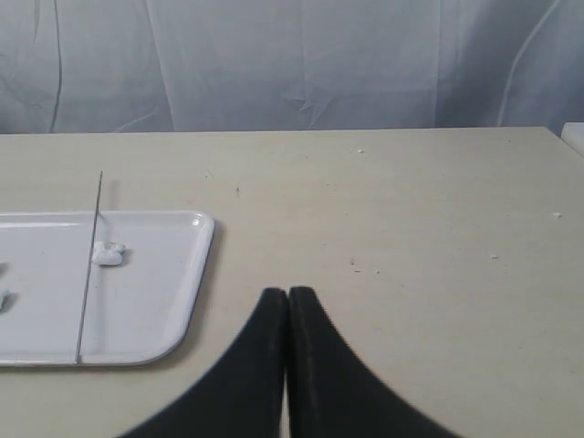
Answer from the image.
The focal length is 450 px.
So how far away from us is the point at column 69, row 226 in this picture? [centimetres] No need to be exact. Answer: 47 cm
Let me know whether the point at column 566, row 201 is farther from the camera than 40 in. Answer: no
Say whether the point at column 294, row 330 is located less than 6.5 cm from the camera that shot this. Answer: no
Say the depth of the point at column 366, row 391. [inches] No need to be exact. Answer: 3 in
